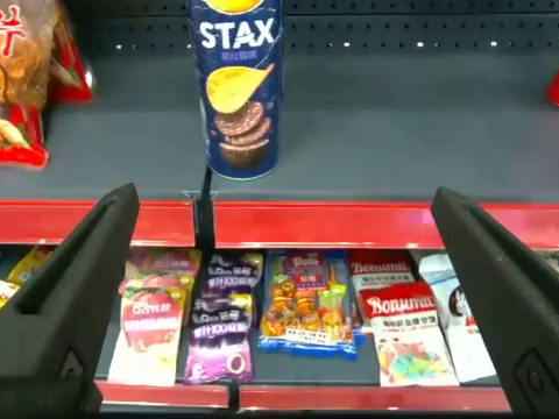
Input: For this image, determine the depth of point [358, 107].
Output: Its depth is about 43.3 centimeters.
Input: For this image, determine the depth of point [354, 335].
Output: Its depth is about 65.8 centimeters.
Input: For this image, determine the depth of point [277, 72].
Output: Its depth is about 28.8 centimeters.
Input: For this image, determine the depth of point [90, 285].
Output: Its depth is about 8.8 centimeters.
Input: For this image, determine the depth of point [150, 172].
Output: Its depth is about 34.2 centimeters.
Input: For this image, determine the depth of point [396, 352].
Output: Its depth is about 63.7 centimeters.
